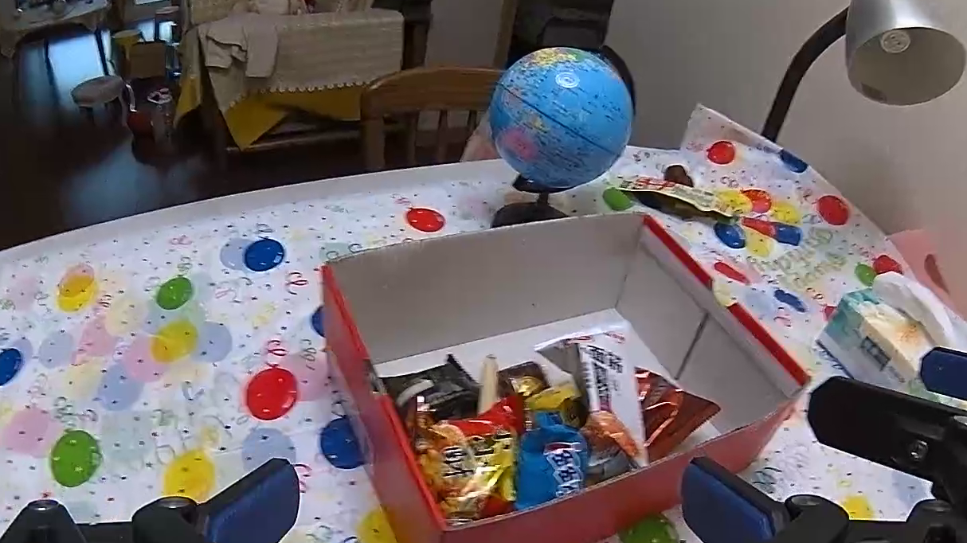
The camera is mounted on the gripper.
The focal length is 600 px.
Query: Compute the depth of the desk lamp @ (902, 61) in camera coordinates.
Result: 0.488 m
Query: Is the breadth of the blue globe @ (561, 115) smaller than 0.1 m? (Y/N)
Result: N
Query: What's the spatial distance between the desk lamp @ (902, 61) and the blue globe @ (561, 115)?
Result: 0.395 m
